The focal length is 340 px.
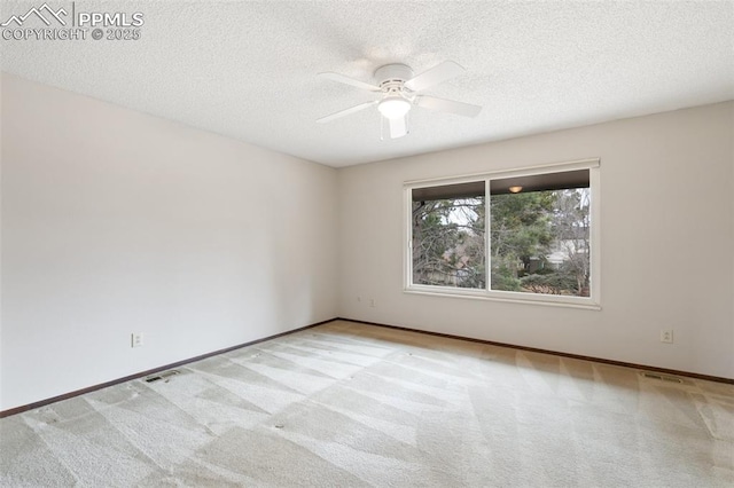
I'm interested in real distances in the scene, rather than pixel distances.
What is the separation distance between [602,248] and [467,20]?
8.83ft

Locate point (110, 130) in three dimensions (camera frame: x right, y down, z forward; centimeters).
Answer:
(-217, -96, 286)

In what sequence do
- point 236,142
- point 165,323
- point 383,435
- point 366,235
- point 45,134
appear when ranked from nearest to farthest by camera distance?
point 383,435, point 45,134, point 165,323, point 236,142, point 366,235

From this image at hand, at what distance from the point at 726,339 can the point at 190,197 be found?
5.01m

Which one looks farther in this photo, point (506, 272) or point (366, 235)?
point (366, 235)

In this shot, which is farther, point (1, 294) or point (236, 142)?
point (236, 142)

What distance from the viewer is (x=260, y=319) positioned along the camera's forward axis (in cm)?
413

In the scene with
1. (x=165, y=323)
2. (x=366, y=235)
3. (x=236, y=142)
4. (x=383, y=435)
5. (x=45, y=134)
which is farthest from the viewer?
(x=366, y=235)

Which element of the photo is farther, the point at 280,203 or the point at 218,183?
the point at 280,203

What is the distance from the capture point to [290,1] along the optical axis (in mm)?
1670

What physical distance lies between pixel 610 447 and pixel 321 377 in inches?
83.0

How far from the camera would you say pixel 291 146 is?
4117 millimetres

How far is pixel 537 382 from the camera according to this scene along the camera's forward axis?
291 centimetres

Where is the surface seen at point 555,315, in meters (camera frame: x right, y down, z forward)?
(2.01, 0.76, 3.61)

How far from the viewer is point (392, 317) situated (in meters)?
4.78

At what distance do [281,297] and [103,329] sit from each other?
6.36ft

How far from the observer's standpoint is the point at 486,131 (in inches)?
141

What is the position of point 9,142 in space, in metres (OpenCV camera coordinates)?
(-2.48, -0.71, 2.36)

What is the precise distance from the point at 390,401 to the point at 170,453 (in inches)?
57.1

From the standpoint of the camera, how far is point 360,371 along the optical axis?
3.17m

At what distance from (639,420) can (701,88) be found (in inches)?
99.4

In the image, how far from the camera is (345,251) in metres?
5.26

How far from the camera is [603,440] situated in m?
2.04
